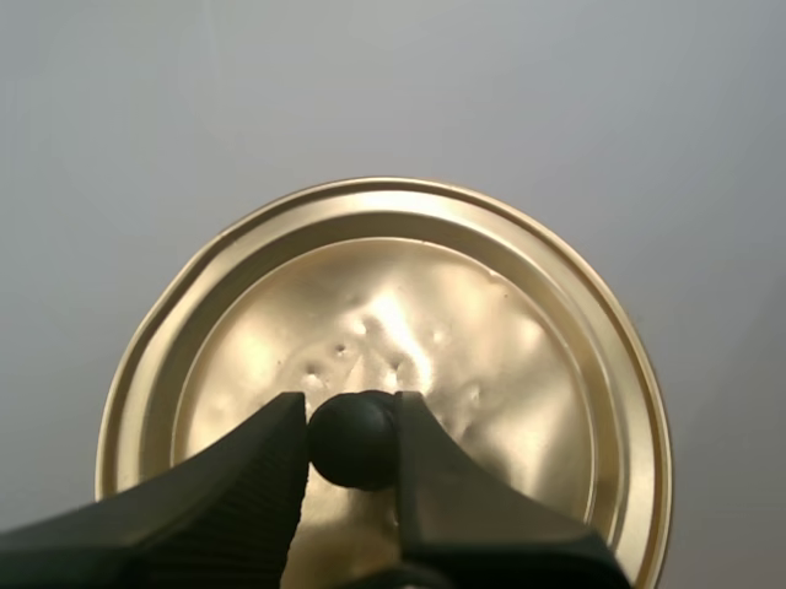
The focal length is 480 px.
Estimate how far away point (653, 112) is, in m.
0.34
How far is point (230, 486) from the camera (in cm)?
7.3
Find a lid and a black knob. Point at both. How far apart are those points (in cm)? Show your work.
Lid: at (391, 285), depth ≈ 15.6 cm
Black knob: at (353, 436), depth ≈ 11.6 cm
Difference in the image plane ≈ 3.8 cm
Depth difference = 15.6 − 11.6 = 4.0 cm
Distance = √(difference in the image plane² + depth difference²) = √(3.8² + 4.0²) = 5.5 cm
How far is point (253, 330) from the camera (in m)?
0.16
